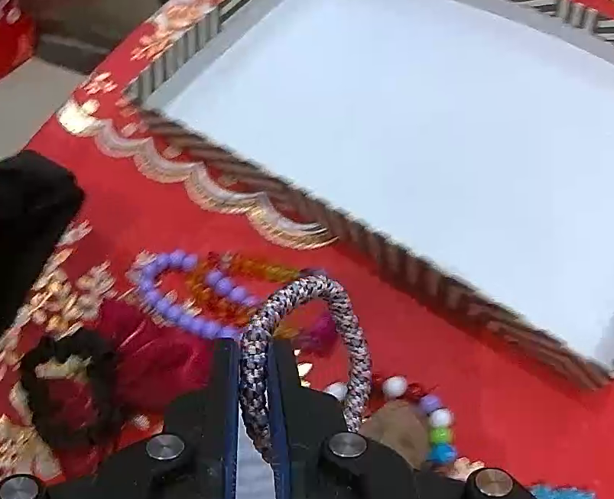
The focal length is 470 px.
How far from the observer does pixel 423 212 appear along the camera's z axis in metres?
0.246

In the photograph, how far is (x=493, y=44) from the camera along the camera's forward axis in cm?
29.3

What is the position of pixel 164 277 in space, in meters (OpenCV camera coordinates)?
(-0.080, 0.016, 0.257)

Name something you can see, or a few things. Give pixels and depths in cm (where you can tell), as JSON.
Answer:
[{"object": "amber bead strand", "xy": [245, 269]}, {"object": "grey braided bracelet", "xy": [314, 311]}, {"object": "small multicoloured bead string", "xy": [429, 410]}, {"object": "purple bead bracelet", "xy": [177, 284]}, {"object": "striped box", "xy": [414, 143], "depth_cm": 26.7}, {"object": "red fabric scrunchie", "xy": [154, 357], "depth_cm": 21.6}]

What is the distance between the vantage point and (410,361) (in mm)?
214

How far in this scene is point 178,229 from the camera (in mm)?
273

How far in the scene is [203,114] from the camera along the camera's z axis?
1.024ft

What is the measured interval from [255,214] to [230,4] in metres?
0.179

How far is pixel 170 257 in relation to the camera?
10.00 inches

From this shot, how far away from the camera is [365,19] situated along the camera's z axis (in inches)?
12.91

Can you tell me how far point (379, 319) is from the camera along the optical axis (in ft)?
0.743

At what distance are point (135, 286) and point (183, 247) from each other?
0.036 m

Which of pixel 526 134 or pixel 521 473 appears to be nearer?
pixel 521 473

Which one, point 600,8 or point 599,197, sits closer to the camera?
point 599,197

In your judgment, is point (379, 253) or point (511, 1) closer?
point (379, 253)

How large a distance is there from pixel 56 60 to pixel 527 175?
222.5 cm

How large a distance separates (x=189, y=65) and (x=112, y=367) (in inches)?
8.78

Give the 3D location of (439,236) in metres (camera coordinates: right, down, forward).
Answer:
(0.069, -0.006, 0.237)
